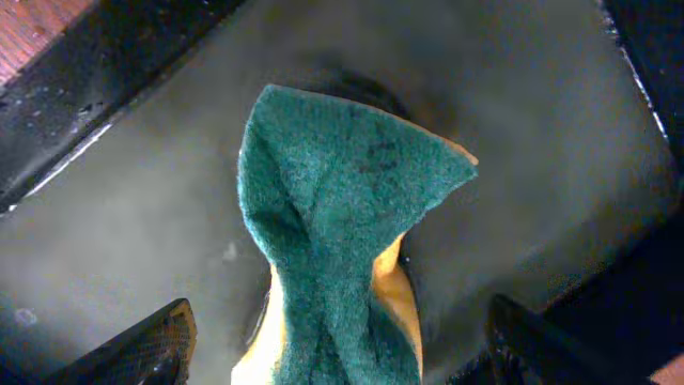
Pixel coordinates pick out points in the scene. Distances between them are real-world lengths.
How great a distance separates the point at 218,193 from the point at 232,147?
1.8 centimetres

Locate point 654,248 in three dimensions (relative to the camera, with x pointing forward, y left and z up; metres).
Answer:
(0.146, -0.133, -0.023)

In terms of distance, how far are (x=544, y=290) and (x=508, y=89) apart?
0.295ft

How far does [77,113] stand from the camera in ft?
0.337

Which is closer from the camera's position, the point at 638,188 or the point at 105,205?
the point at 105,205

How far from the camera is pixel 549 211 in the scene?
0.145 metres

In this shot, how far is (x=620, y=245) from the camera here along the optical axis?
0.497 ft

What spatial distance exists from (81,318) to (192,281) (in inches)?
1.78

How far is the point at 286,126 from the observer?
101mm

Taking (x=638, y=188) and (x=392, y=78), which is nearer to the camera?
(x=392, y=78)

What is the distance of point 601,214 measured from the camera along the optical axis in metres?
0.147

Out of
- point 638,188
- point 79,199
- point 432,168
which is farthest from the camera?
point 638,188

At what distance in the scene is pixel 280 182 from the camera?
105mm

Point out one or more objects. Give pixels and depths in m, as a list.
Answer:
- sponge [332, 214]: 0.105 m
- black tray [129, 224]: 0.127 m

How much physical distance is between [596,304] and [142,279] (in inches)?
7.29

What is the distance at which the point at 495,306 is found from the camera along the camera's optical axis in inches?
3.58

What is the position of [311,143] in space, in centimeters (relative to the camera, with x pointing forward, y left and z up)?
(10.1, 0.9, 1.4)

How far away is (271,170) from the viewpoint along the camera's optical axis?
10.5 cm
